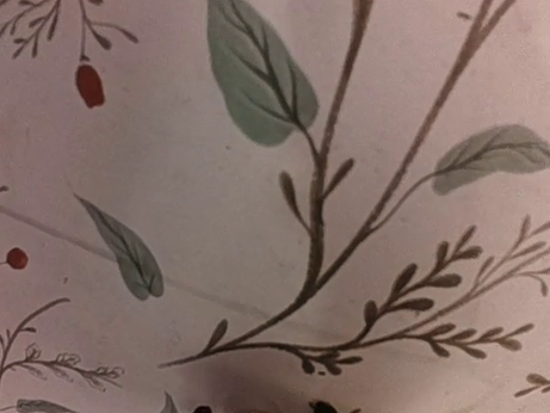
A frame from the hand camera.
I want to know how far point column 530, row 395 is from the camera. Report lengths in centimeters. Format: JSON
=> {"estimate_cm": 8.2}
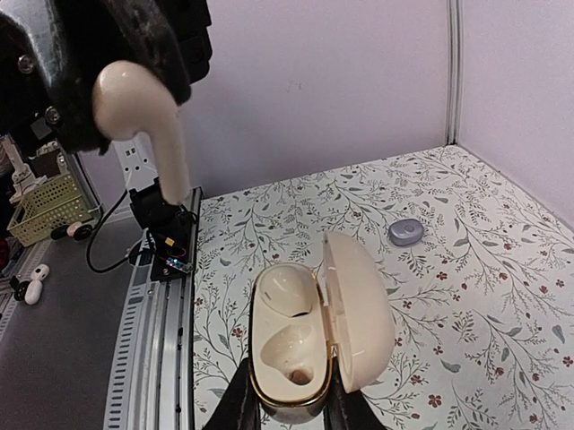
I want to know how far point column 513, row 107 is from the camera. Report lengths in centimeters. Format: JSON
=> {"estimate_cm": 53.7}
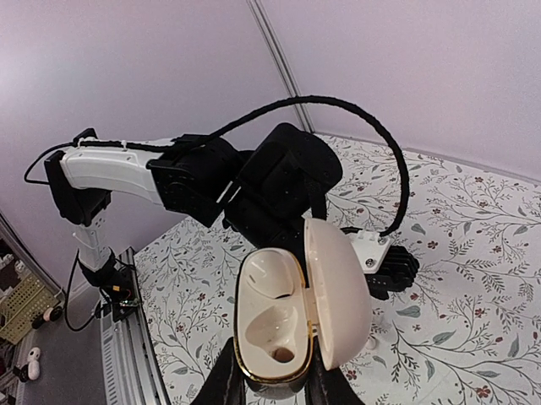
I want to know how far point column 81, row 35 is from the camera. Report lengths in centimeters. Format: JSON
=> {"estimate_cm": 58.3}
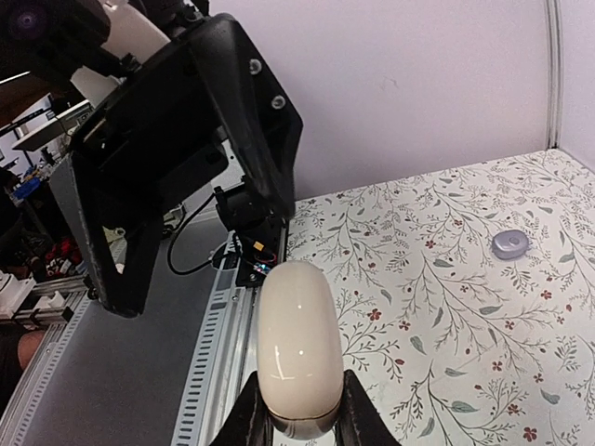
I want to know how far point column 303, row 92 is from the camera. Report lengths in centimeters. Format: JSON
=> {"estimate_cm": 64.1}
